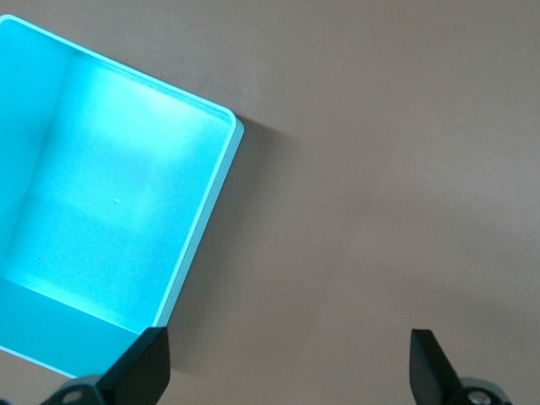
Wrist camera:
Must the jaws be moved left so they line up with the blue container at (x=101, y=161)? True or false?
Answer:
true
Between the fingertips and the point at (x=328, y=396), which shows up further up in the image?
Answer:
the fingertips
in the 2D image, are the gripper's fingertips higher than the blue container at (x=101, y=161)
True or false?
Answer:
false
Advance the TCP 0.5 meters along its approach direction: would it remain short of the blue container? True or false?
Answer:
false
